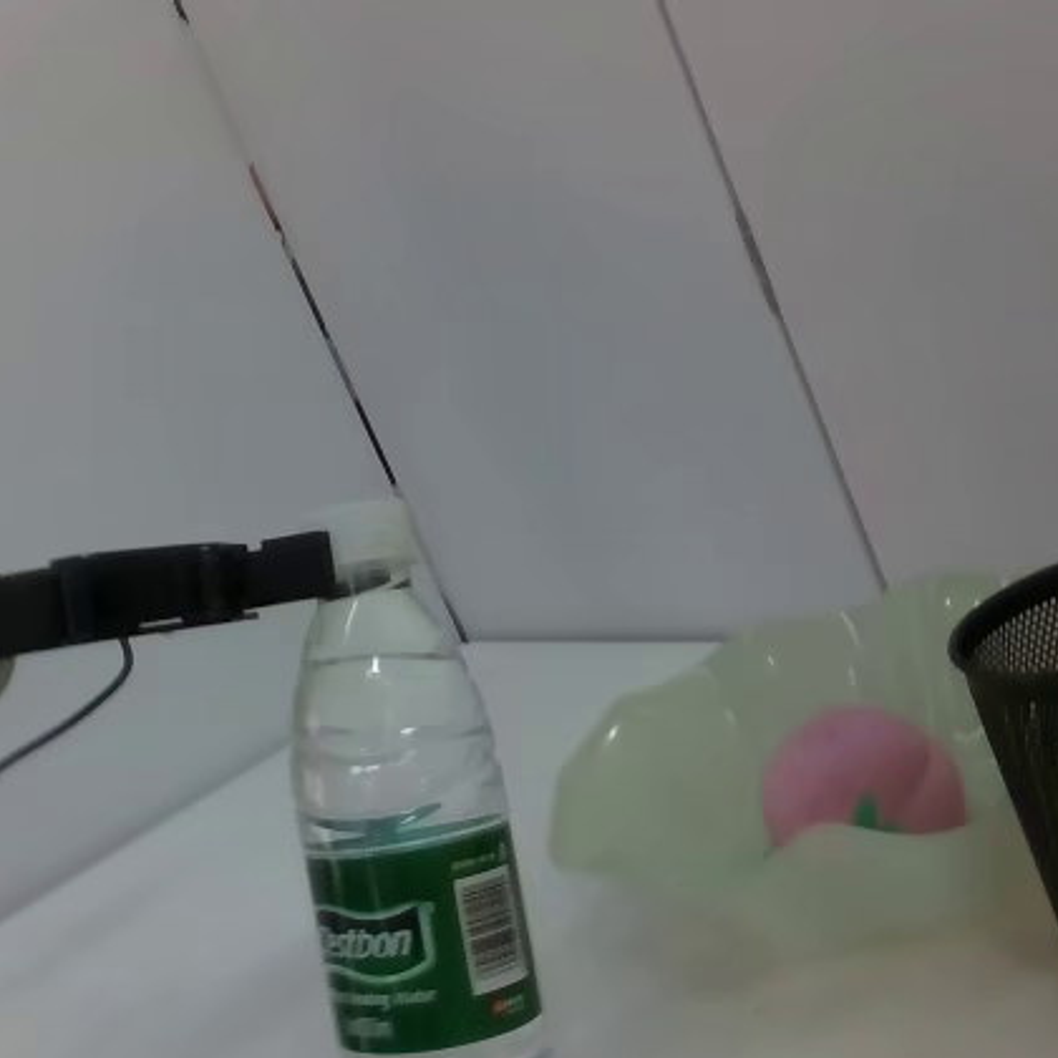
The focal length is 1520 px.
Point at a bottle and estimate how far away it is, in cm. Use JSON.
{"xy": [396, 769], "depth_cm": 43.7}
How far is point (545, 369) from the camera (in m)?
0.856
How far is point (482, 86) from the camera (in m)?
0.785
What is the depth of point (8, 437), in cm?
93.9
